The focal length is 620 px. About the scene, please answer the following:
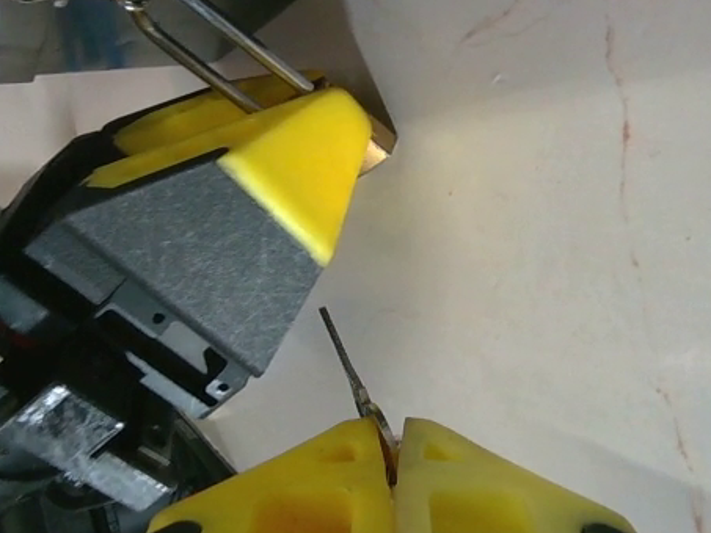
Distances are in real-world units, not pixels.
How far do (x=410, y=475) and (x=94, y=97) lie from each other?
549 mm

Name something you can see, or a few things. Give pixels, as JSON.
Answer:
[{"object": "key", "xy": [349, 372]}]

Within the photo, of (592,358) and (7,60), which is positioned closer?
(592,358)

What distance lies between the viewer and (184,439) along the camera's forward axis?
0.480m

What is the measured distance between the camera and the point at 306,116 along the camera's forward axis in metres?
0.141

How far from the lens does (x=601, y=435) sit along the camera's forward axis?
12.6 centimetres

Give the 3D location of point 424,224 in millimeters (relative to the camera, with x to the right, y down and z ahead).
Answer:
(18, -11, 161)

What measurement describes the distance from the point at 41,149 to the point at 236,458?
47.9cm

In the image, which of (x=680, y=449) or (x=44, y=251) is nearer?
(x=680, y=449)

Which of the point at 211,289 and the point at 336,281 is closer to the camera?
the point at 211,289

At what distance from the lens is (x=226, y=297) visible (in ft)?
0.461

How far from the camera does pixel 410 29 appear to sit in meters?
0.146

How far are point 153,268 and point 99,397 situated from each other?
0.101 feet

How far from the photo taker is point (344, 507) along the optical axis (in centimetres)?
7.1

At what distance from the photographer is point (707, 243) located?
0.096 meters

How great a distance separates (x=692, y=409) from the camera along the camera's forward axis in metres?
0.106

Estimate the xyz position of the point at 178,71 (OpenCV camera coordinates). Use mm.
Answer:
(-90, -100, 313)

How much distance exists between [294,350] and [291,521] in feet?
0.624
